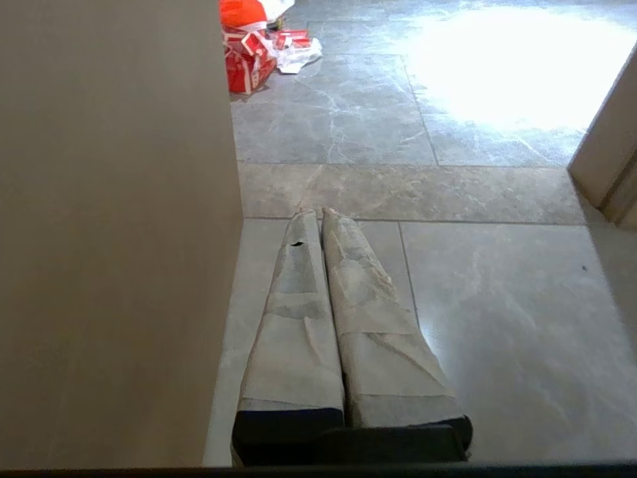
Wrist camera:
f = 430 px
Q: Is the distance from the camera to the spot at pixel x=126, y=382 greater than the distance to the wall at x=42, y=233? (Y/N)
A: Y.
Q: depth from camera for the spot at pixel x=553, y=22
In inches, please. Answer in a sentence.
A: Measured from the camera, the spot at pixel x=553, y=22 is 87.6 inches away.
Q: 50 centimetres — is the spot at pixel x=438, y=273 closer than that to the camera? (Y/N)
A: N.
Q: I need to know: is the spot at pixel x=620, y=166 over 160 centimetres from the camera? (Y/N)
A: N.
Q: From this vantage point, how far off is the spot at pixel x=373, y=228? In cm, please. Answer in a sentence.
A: The camera sees the spot at pixel x=373, y=228 at a depth of 112.3 centimetres.
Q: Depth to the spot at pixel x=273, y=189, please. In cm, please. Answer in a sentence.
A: The distance between the lens and the spot at pixel x=273, y=189 is 122.3 centimetres.
